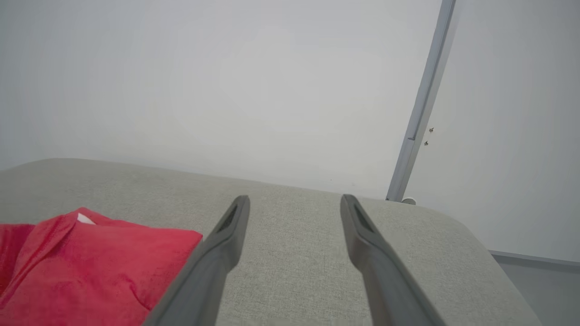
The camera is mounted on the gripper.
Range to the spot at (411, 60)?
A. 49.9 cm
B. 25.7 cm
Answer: A
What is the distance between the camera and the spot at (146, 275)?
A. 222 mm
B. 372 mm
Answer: A
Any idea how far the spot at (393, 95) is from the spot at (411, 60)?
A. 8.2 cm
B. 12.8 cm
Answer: A
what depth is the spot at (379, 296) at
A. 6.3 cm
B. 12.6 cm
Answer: A
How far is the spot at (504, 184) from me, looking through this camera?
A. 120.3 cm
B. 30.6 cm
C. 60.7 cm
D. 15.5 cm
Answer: C
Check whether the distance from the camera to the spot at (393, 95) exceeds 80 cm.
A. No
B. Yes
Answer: A
